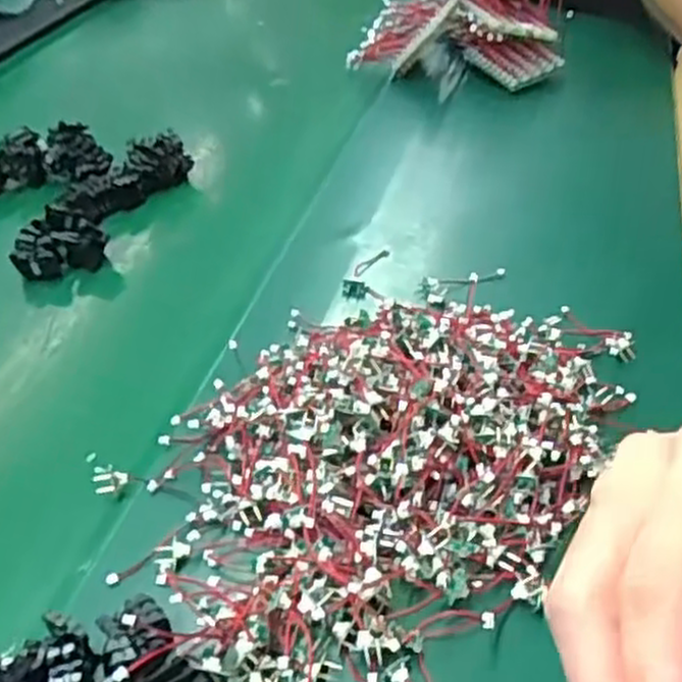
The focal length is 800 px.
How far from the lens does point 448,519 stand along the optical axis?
38.1cm

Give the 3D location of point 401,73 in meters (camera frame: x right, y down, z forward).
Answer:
(0.067, -0.277, 0.879)

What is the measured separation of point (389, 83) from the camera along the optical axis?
0.865 meters

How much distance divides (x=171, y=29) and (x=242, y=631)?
89.9cm

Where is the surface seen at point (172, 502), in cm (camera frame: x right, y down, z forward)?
(-8.5, 8.4, 42.3)

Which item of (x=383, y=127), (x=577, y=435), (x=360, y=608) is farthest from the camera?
(x=383, y=127)

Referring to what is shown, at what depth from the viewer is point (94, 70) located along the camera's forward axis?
1.039 m

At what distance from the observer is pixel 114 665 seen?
325 millimetres

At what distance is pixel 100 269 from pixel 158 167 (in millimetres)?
117

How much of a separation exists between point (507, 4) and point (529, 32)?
0.035 m

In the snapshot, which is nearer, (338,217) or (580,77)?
(338,217)

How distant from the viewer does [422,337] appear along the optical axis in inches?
17.53

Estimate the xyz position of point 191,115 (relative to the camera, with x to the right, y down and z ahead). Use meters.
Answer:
(-0.182, -0.280, 1.102)

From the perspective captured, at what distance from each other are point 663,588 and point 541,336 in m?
0.383

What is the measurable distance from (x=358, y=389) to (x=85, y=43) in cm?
75.0

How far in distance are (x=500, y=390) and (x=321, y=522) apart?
0.402 feet

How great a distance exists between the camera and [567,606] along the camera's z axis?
0.169 meters

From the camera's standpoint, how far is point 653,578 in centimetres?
15.3

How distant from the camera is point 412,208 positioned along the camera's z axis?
65.6 centimetres

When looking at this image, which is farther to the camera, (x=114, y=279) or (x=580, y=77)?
(x=580, y=77)

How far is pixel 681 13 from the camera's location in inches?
35.81

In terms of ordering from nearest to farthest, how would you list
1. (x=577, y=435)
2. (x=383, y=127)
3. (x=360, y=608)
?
(x=360, y=608)
(x=577, y=435)
(x=383, y=127)
